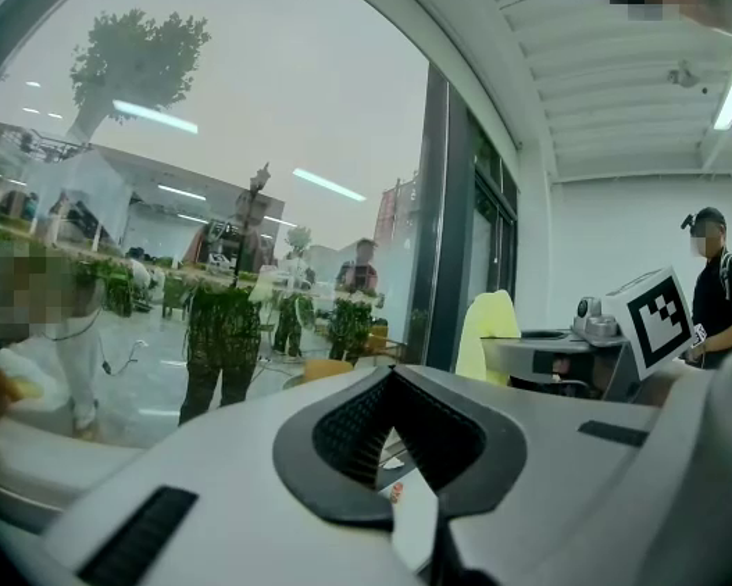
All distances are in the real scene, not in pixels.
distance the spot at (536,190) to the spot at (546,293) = 813mm
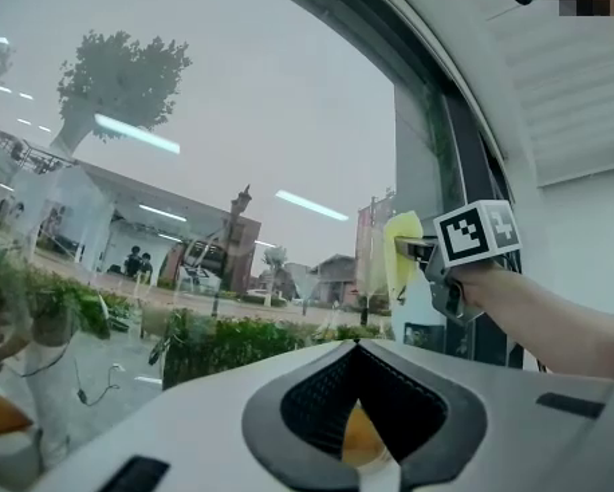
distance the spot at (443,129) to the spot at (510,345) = 1029mm
